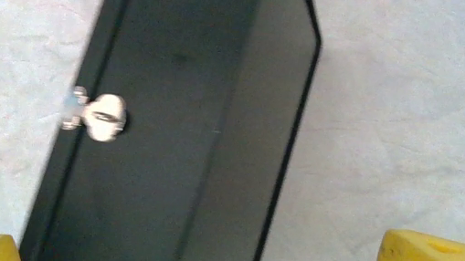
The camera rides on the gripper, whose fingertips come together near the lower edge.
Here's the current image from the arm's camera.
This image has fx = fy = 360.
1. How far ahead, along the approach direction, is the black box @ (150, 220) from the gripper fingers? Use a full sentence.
Along the gripper's pointing direction, the black box @ (150, 220) lies ahead of the fingertips by 4.9 centimetres.
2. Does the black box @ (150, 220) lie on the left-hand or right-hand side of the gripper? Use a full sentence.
To grasp the black box @ (150, 220), the jaws have to slide left.
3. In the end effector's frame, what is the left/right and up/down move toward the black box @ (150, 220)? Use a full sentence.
In the gripper's own frame, pointing the fingers straight at the black box @ (150, 220) calls for a shift of 1.9 centimetres left and 3.5 centimetres down.
